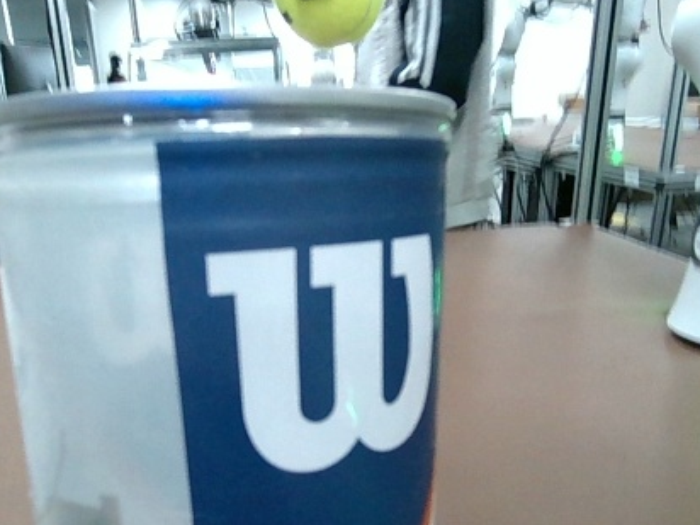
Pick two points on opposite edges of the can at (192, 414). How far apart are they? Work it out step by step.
Real size ≈ 6.2 cm
Opposite edges: (21, 414), (434, 414)
Size in pixels = 434 - 21 = 413 px
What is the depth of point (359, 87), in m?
0.084
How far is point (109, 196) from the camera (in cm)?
8.1
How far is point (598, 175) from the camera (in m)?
1.317
